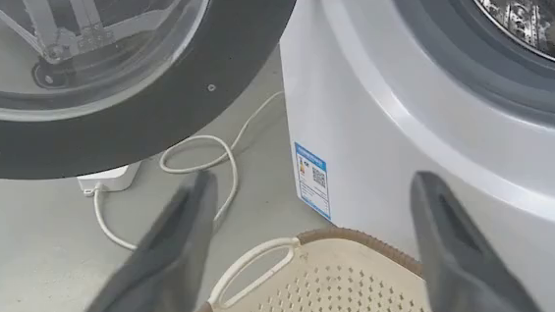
Q1. Depth of the surface at 334,67 from the viewer? [centimetres]
A1. 53.8 centimeters

Q2. Depth of the surface at 226,126 from the viewer? [centimetres]
A2. 102.8 centimeters

Q3. Depth of the surface at 166,261 from the viewer? [centimetres]
A3. 8.6 centimeters

Q4. Depth of the surface at 552,299 from the viewer? [centimetres]
A4. 42.2 centimeters

Q5. Depth of the surface at 398,291 from the viewer? [centimetres]
A5. 50.7 centimeters

Q6. Depth of the surface at 119,182 from the viewer? [centimetres]
A6. 87.8 centimeters

Q7. please estimate depth for the surface at 349,26
[centimetres]
A7. 51.2 centimeters

Q8. Please estimate how far the surface at 349,26 lies from the surface at 334,67. [centimetres]
A8. 4.9 centimeters

